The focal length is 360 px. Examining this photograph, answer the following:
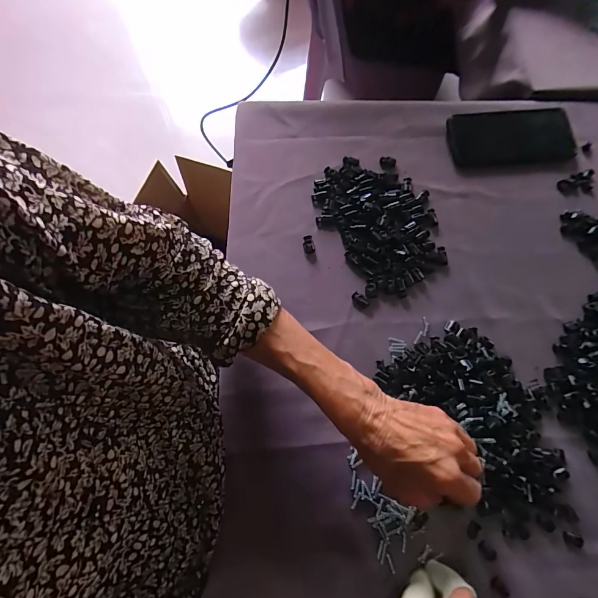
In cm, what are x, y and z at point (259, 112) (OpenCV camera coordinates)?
(-5.4, -25.6, 49.0)

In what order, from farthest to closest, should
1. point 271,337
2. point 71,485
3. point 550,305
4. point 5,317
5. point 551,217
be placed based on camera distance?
point 551,217 → point 550,305 → point 271,337 → point 71,485 → point 5,317

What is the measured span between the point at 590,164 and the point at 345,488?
0.500 metres

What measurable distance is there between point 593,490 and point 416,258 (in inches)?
10.98

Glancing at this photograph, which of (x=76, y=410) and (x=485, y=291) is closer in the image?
(x=76, y=410)

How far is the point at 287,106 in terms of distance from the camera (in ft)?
1.614

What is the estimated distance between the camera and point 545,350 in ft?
1.251

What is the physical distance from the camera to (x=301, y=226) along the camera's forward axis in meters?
0.435

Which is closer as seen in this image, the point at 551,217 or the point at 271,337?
the point at 271,337

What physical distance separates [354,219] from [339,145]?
11.8cm

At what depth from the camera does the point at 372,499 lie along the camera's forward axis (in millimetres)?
335

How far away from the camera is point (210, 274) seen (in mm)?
285

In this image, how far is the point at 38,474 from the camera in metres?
0.184

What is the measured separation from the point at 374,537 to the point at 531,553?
14.0 cm

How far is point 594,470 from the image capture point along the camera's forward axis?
0.344 meters

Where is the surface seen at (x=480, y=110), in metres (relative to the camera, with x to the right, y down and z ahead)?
(0.242, -0.251, 0.478)

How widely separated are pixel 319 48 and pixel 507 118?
1.795 feet

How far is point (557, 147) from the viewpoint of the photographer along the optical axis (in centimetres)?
46.3

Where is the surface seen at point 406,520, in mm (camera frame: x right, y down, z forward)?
(99, 203, 329)

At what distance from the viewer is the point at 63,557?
0.702 ft

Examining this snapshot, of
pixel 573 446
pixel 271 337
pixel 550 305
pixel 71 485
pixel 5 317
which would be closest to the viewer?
pixel 5 317

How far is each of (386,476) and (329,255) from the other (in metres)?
0.240

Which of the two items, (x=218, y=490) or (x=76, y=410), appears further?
(x=218, y=490)
